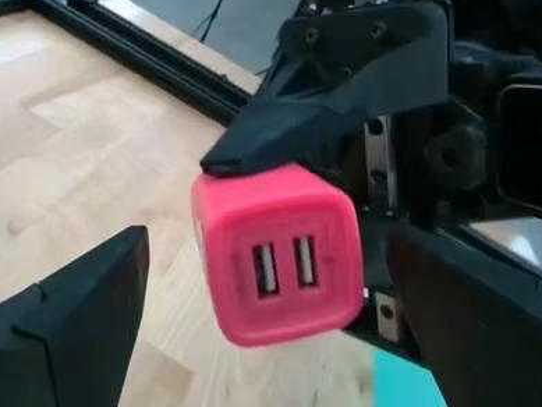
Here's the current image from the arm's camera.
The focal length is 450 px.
the red adapter @ (279,233) span across (cm) = 3
estimated depth of the red adapter @ (279,233) (cm) = 9
